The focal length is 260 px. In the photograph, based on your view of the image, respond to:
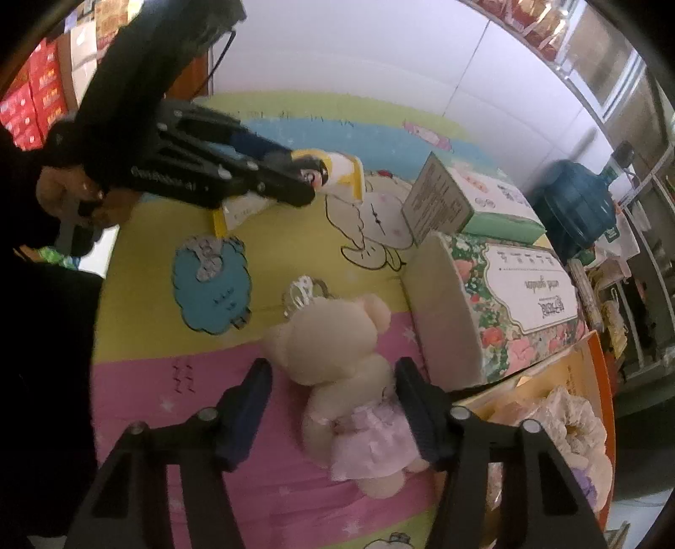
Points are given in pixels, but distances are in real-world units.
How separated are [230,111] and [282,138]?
107 millimetres

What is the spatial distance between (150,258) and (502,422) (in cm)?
24.2

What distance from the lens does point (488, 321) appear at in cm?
10.1

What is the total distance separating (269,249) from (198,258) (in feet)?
0.16

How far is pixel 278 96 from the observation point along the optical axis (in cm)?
28.4

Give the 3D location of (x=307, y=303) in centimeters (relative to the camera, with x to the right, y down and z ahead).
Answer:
(-1.3, 0.4, 12.2)

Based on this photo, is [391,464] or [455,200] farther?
[455,200]

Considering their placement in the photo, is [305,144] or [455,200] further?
[305,144]

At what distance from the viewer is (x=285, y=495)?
99 millimetres

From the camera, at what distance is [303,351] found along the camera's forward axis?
0.10 metres

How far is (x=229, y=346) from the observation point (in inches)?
5.07

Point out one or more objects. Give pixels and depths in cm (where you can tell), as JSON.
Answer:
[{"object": "plush bear", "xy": [345, 371], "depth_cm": 10.1}, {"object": "orange cardboard box", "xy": [590, 380]}, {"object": "small shiny trinket", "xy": [303, 291], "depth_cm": 12.7}]

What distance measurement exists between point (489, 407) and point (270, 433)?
0.13 meters

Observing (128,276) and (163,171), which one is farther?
(128,276)

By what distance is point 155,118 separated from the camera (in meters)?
0.09

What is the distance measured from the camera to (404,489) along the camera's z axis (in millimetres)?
108

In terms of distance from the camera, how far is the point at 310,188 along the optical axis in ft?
0.50

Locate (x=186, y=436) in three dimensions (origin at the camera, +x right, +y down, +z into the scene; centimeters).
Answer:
(-4.6, 4.4, 6.2)
